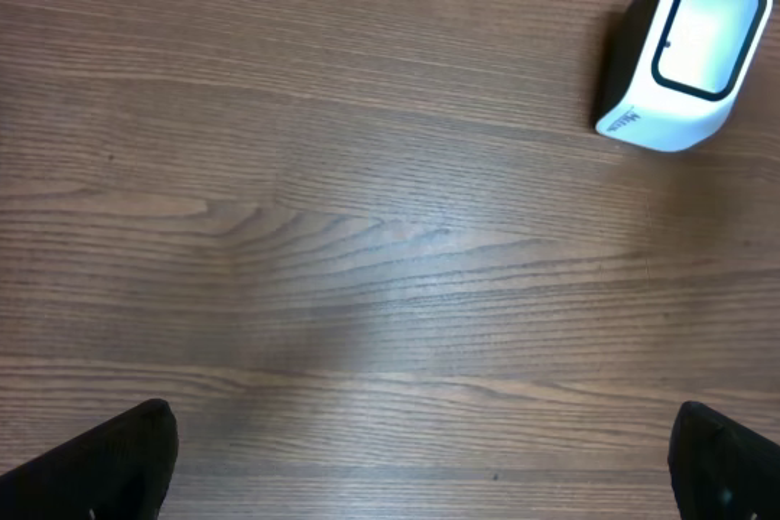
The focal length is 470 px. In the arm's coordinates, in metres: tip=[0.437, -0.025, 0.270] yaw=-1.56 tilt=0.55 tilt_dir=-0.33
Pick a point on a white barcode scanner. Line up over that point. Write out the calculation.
White barcode scanner: at (685, 44)
Going straight down, the gripper lands at: (343, 325)
Offset right in the image ≈ 0.241 m
Offset up in the image ≈ 0.211 m
Image right, in the arm's axes = (cos(yaw), sin(yaw)) = (cos(-1.56), sin(-1.56)) = (0.011, -1.000)
Image up, in the arm's axes = (-sin(yaw), cos(yaw)) = (1.000, 0.011)
Move = offset right * image right + offset up * image up = 0.241 * (0.011, -1.000) + 0.211 * (1.000, 0.011) = (0.214, -0.239) m
New position = tip + move = (0.437, -0.025) + (0.214, -0.239) = (0.651, -0.264) m
Distance to move = sqrt(0.214^2 + (-0.239)^2) = 0.321 m
Lined up before the move (within 0.02 m)? 0.321 >= 0.02, so no
